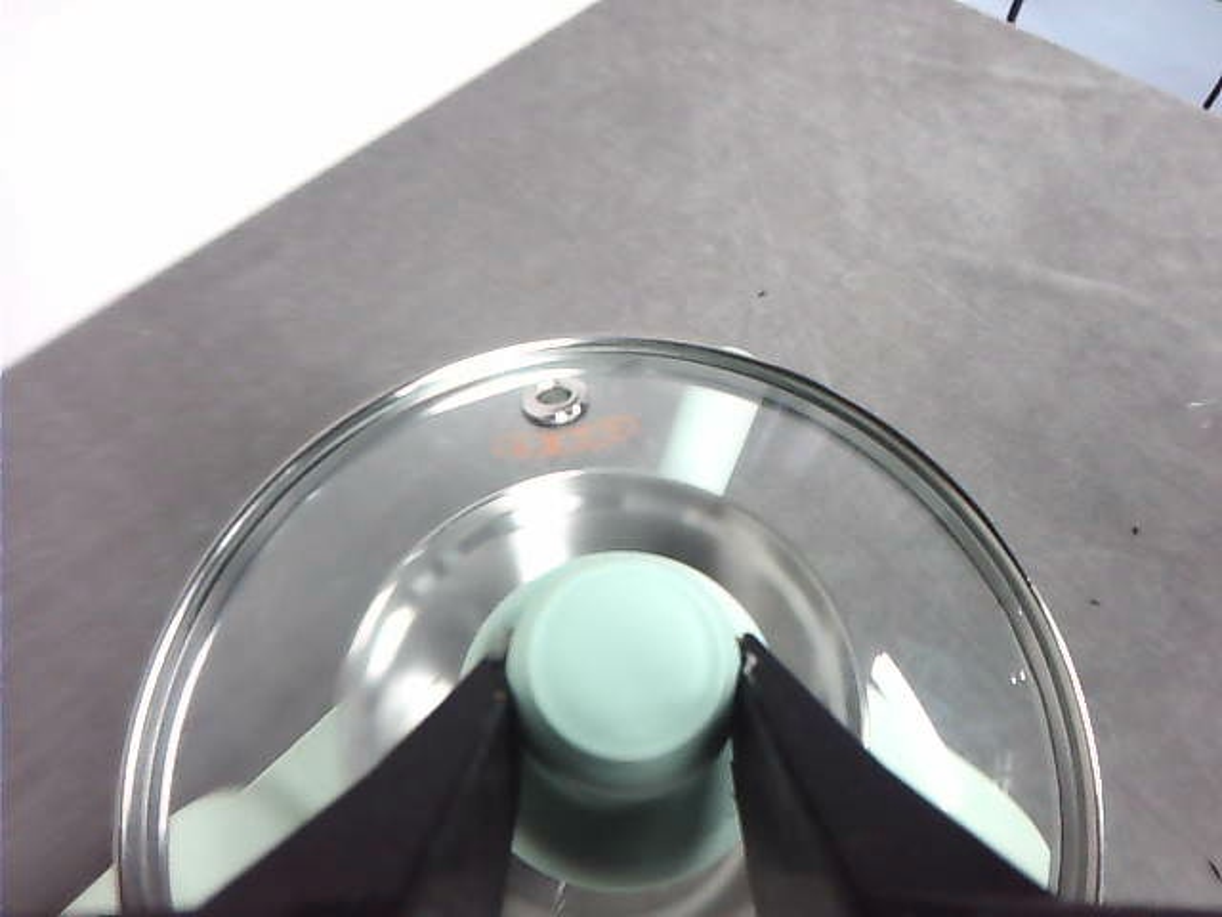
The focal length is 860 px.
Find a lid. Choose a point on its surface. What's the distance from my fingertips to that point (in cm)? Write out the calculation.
Where the fingertips would meet: pixel (632, 667), depth ≈ 12.3 cm
Lid: pixel (527, 486), depth ≈ 18.1 cm
Ahead = object depth − fingertip depth = 18.1 − 12.3 = 5.8 cm
Right of the fingertips ≈ -2.1 cm
Down from the fingertips ≈ -2.4 cm
Straight-line distance = √(ahead² + right² + down²) = √(5.8² + (-2.1)² + (-2.4)²) = 6.6 cm
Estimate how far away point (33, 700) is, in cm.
39.2
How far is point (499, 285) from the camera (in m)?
0.535
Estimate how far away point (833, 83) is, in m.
0.654
